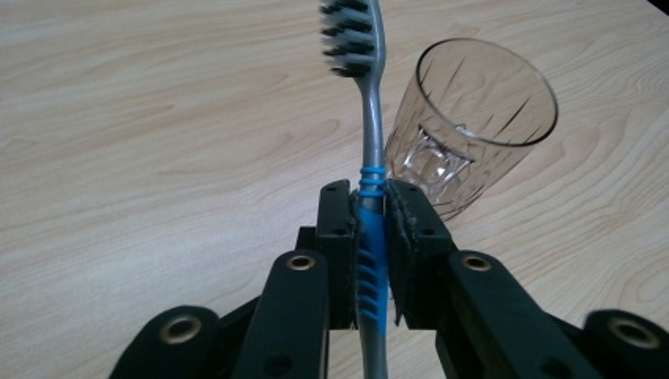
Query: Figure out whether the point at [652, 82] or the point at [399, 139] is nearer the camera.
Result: The point at [399, 139].
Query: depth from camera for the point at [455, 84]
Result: Roughly 21.9 centimetres.
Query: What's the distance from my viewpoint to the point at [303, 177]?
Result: Roughly 25.2 centimetres.
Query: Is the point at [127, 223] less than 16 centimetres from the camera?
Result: No.
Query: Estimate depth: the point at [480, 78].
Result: Roughly 21.0 centimetres.
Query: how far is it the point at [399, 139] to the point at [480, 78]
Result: Roughly 6.8 centimetres.
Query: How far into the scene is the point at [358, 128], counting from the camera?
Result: Roughly 28.2 centimetres.
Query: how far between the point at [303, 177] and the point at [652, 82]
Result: Roughly 41.0 centimetres.
